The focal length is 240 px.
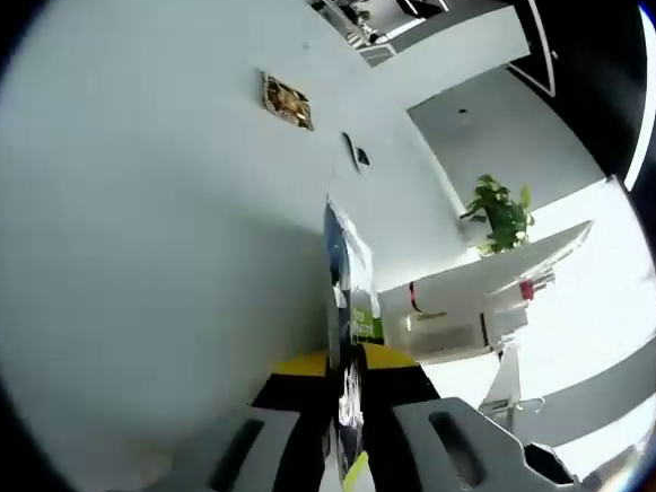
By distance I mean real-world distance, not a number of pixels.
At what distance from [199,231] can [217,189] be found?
2.9 centimetres

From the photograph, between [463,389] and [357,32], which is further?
[357,32]

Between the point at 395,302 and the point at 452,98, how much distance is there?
12.310ft

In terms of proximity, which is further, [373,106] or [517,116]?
[517,116]

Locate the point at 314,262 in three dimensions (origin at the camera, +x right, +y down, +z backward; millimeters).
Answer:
(-9, 11, -159)

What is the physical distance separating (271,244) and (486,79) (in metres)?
4.141

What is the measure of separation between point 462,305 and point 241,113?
0.218 m

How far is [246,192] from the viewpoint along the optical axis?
136mm

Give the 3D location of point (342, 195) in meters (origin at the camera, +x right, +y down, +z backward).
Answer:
(0.013, -0.047, -0.219)

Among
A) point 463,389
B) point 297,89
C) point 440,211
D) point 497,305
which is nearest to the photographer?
point 497,305

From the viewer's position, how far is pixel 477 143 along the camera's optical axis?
91.82 inches

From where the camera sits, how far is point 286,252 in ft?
0.473

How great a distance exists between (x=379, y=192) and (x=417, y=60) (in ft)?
8.789

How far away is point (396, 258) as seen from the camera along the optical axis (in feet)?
0.863

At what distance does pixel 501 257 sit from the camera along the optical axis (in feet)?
0.431

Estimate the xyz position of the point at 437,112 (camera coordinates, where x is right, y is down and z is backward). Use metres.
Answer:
(1.558, -1.925, -2.789)

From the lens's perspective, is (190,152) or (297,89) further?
(297,89)

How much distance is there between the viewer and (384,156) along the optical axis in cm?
37.0

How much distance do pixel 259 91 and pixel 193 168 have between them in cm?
11.4

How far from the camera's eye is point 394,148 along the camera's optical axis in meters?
0.449

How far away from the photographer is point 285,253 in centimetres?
14.3

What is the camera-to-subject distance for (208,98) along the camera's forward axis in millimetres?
128

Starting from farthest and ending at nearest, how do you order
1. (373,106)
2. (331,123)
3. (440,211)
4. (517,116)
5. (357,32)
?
(517,116) → (357,32) → (440,211) → (373,106) → (331,123)
